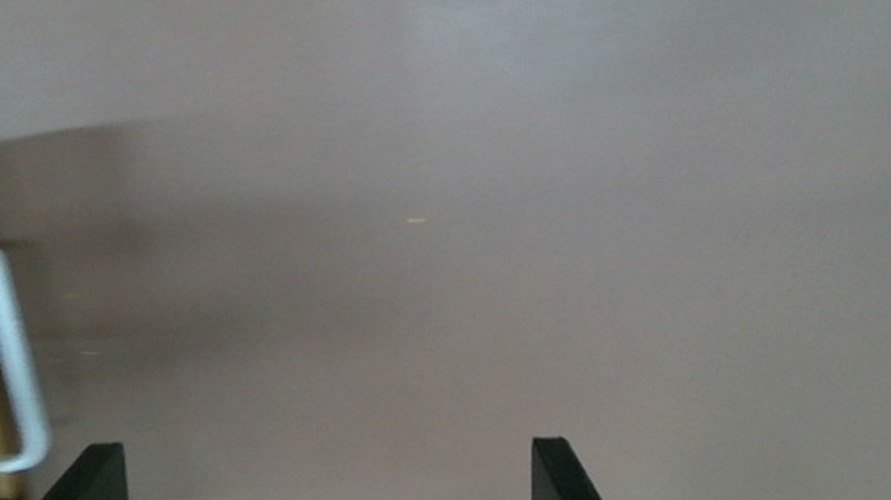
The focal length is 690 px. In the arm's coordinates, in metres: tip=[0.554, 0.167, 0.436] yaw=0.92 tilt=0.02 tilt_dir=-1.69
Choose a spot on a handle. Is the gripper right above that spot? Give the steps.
Handle: pixel (0, 342)
Where the gripper would land: (367, 207)
Gap right in the picture ≈ -0.260 m
Gap up in the picture ≈ -0.078 m
Picture right, in the arm's axes = (cos(yaw), sin(yaw)) = (cos(0.92), sin(0.92)) = (0.606, 0.796)
Picture up, in the arm's axes = (-sin(yaw), cos(yaw)) = (-0.796, 0.606)
Move = gap right * picture right + gap up * picture up = -0.260 * (0.606, 0.796) + (-0.078) * (-0.796, 0.606) = (-0.095, -0.254) m
New position = tip + move = (0.554, 0.167) + (-0.095, -0.254) = (0.459, -0.087) m
Length of the move = sqrt((-0.095)^2 + (-0.254)^2) = 0.271 m
Lined up (within 0.02 m)? 0.271 >= 0.02, so no
